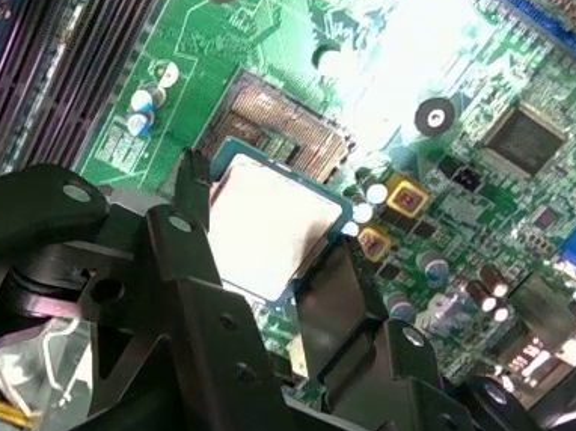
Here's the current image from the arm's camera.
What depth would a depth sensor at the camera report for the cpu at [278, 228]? ~15.0 cm
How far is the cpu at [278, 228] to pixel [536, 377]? ~13.5 cm
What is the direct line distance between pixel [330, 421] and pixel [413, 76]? ~12.0 cm
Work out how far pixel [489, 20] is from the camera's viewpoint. ~17.9 cm
